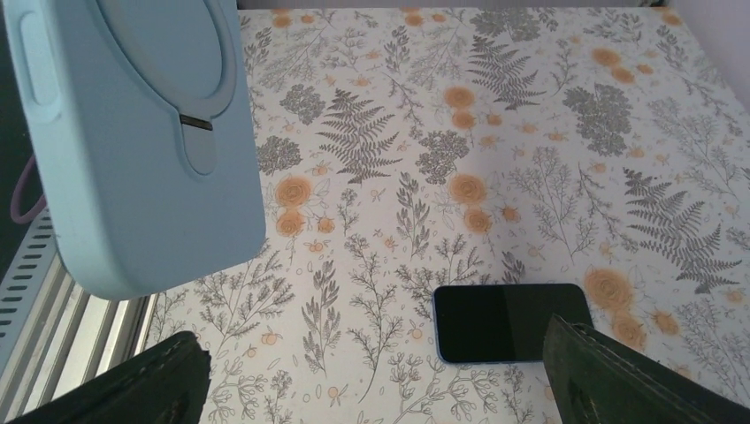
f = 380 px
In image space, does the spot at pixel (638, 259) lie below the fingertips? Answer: no
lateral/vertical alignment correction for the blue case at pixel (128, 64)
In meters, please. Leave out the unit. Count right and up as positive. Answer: (-0.062, +0.066)
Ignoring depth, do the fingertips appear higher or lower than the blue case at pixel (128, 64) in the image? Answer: lower
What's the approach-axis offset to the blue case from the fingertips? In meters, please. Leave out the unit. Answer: 0.024
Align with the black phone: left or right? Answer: right
